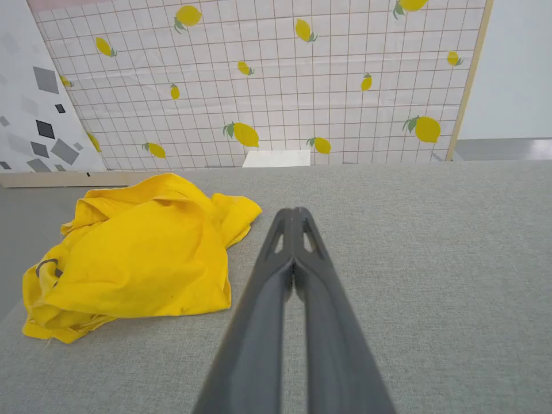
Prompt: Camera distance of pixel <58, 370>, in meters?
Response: Maybe 0.237m.

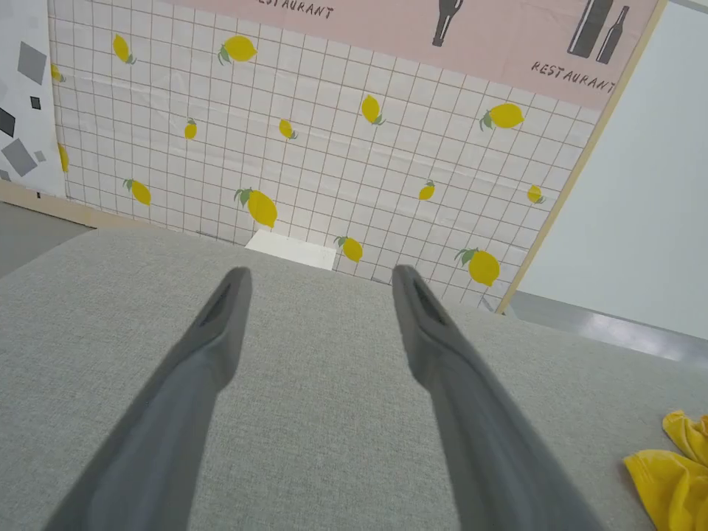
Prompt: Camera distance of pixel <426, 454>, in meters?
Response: Maybe 0.253m.

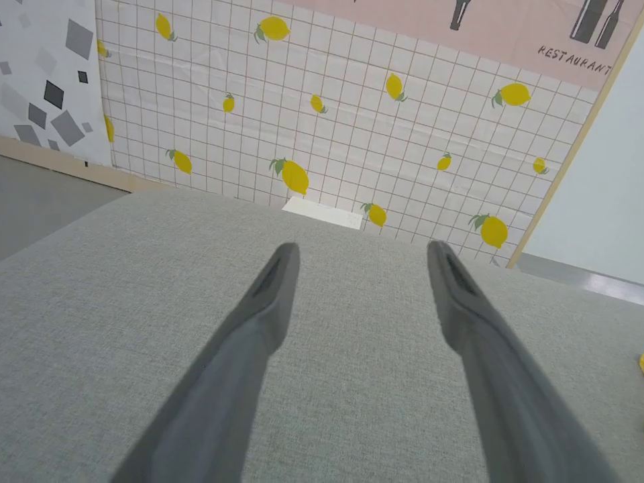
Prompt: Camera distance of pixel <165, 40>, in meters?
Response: Maybe 0.842m.

